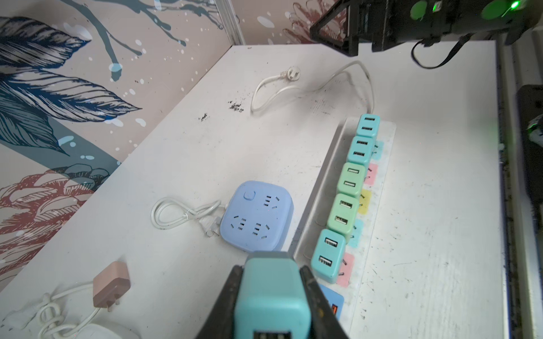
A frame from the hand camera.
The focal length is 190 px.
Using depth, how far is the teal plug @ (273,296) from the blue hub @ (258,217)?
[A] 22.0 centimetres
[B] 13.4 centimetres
[A]
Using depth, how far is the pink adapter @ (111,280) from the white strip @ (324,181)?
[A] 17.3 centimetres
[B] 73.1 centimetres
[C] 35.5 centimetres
[C]
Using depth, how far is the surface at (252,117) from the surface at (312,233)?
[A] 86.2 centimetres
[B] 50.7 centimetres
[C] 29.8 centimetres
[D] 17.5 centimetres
[C]
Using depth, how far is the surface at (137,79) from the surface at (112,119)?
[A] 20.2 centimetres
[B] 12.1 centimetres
[B]
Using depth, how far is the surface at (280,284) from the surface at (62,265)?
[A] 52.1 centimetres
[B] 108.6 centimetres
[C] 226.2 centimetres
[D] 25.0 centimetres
[A]
